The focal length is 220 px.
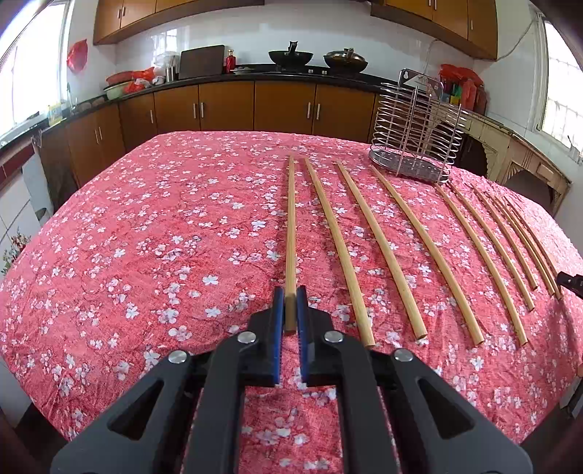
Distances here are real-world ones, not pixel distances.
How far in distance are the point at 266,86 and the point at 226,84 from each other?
10.09 inches

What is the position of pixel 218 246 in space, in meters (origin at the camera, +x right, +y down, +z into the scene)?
(-0.054, 0.007, 0.162)

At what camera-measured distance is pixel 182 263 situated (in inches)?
5.77

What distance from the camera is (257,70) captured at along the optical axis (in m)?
1.392

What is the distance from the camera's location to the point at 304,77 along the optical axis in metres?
1.107

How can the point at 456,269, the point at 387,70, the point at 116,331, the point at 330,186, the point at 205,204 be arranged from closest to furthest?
the point at 116,331 < the point at 456,269 < the point at 205,204 < the point at 330,186 < the point at 387,70

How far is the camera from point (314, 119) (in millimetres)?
1279

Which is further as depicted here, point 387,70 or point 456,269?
point 387,70

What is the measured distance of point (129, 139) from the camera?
1.345 metres

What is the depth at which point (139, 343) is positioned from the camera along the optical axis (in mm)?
96

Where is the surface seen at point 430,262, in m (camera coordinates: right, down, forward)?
(0.119, 0.022, 0.164)

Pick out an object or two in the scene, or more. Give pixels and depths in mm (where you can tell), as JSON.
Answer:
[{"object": "wire utensil holder", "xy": [415, 135]}, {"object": "worktop", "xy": [146, 219], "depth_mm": 181}]

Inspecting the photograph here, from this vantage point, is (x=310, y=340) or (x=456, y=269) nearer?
(x=310, y=340)

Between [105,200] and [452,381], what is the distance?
367 mm

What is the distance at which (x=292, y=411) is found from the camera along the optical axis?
82 mm

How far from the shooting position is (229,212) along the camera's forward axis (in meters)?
0.197

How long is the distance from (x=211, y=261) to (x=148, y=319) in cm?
6.0

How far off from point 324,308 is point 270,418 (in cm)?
7.1
